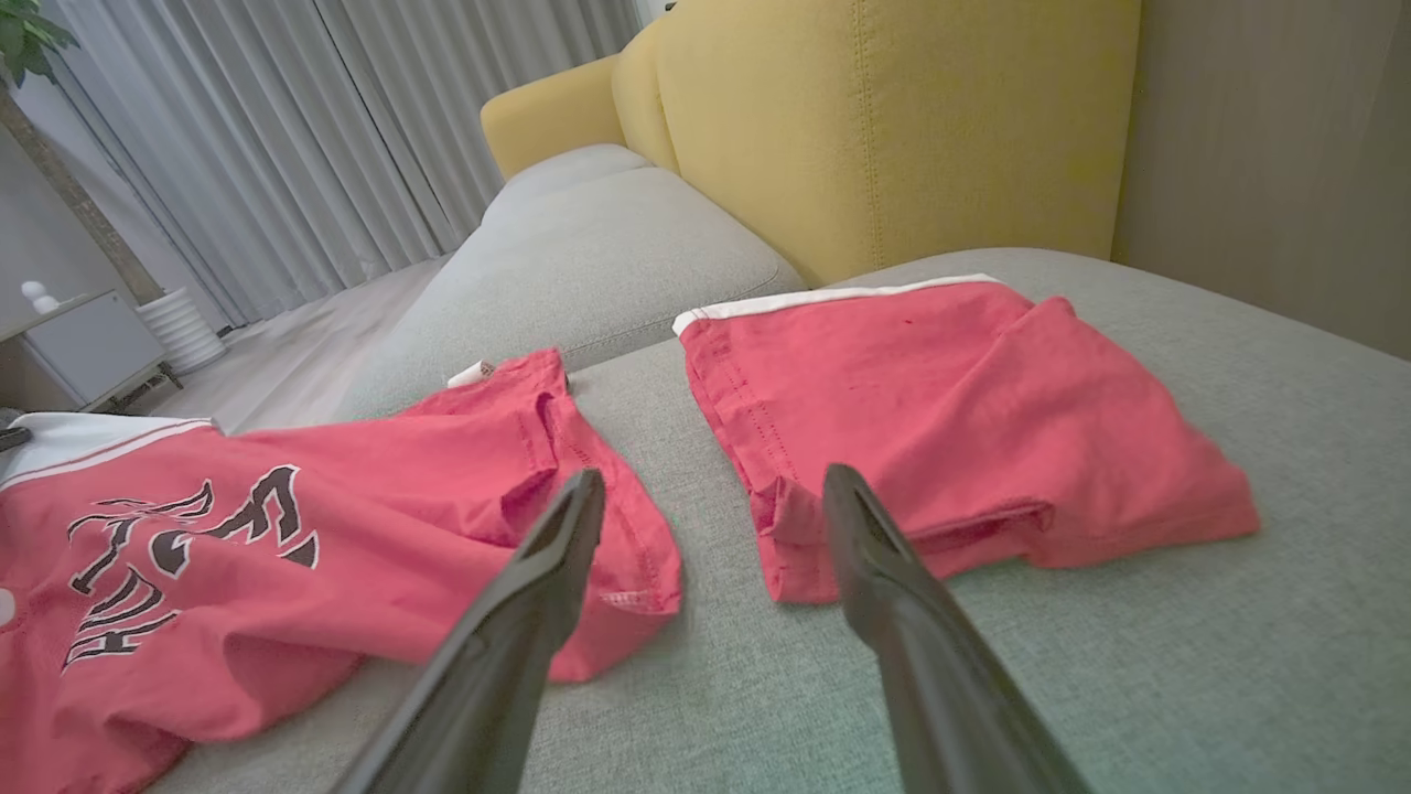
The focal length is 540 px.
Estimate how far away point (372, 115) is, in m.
2.894
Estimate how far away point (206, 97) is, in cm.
268.3
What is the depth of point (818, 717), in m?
0.153
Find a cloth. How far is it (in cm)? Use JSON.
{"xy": [943, 384], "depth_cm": 20.1}
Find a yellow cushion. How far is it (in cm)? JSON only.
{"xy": [551, 117], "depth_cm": 236.3}
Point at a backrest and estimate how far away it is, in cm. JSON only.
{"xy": [898, 128], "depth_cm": 48.3}
